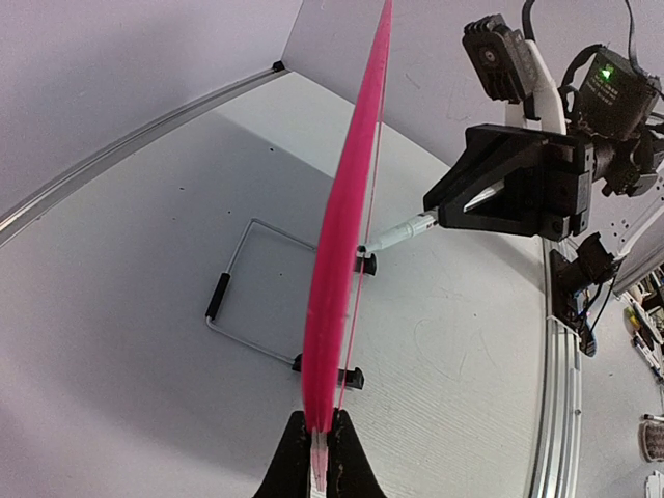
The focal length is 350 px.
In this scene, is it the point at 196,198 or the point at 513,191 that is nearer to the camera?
the point at 513,191

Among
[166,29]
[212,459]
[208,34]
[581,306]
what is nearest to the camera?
[212,459]

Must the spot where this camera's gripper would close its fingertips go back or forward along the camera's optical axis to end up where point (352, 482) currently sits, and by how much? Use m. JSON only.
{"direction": "back", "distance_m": 0.036}

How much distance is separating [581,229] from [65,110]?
1.759 feet

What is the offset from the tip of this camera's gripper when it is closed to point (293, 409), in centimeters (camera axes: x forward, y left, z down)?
(22.4, 3.0, 11.0)

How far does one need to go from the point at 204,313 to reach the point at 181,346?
44mm

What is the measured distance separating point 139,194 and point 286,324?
24.4 cm

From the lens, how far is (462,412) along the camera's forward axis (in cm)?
37.7

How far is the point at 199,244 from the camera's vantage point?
15.42 inches

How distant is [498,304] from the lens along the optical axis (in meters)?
0.519

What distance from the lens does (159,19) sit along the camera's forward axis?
1.268ft

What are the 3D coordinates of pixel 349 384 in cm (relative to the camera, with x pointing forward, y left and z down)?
(34.1, -2.7, 14.5)

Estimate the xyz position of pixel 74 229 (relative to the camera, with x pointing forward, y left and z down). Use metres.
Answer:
(0.336, 0.285, -0.015)

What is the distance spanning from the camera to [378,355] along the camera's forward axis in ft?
1.274

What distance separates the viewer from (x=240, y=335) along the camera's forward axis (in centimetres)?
34.4

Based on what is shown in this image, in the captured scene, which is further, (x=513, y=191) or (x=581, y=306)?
(x=581, y=306)

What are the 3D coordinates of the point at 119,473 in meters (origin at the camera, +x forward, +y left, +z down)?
(0.220, 0.172, 0.195)

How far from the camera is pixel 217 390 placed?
0.302 meters

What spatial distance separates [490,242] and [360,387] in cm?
41.9

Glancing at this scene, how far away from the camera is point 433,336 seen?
0.433m

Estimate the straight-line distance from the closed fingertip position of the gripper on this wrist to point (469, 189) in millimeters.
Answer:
153

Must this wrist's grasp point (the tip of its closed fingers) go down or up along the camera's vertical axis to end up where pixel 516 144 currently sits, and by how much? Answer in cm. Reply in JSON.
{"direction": "up", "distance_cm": 11.2}

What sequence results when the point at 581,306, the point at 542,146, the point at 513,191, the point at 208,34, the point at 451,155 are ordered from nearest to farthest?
the point at 542,146
the point at 513,191
the point at 208,34
the point at 581,306
the point at 451,155

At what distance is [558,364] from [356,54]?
743 mm

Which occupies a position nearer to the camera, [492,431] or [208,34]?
[492,431]

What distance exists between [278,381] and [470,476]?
0.255 meters

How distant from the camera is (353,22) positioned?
0.671 m
